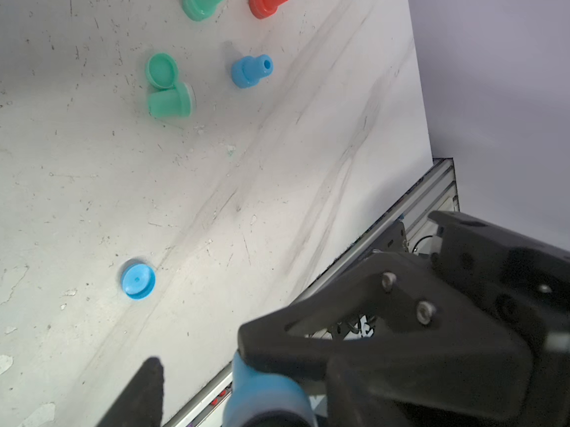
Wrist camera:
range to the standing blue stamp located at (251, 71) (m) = 0.31
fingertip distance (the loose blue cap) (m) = 0.20
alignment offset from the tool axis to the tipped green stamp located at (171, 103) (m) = 0.06 to the left / 0.02 up
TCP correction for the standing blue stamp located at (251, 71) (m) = 0.00 to the right / 0.04 up
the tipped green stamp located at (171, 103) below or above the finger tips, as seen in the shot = above
